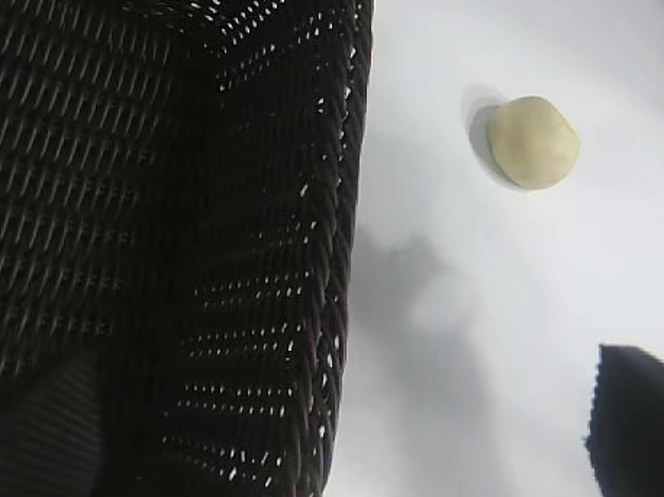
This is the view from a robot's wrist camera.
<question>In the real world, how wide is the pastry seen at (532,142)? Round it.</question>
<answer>Approximately 0.08 m</answer>
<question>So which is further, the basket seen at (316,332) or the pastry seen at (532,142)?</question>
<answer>The pastry</answer>
